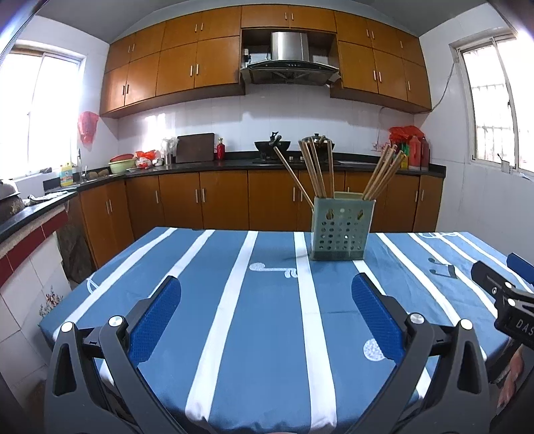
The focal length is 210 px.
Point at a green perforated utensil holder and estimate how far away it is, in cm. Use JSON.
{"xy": [342, 219], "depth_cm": 40.9}
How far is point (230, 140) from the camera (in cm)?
198.2
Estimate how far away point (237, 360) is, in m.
0.204
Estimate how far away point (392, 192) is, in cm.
154.6
